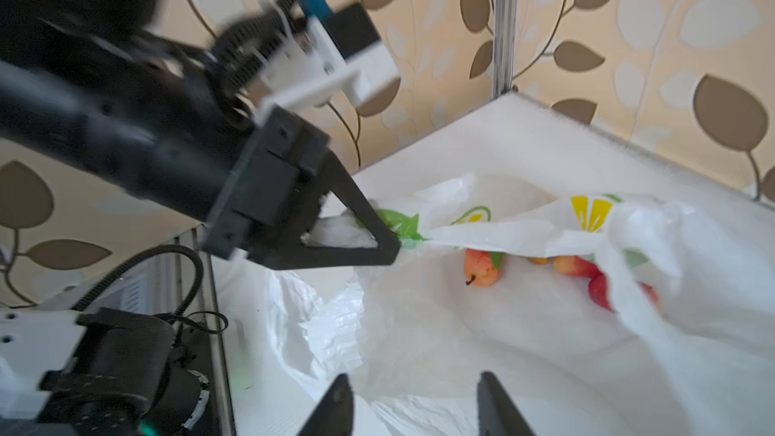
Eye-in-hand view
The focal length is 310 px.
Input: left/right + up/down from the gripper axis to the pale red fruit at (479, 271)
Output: right by 3.4 inches, then down by 5.8 inches
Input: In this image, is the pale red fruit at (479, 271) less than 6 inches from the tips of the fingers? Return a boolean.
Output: false
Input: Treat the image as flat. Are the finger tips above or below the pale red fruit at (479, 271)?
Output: below
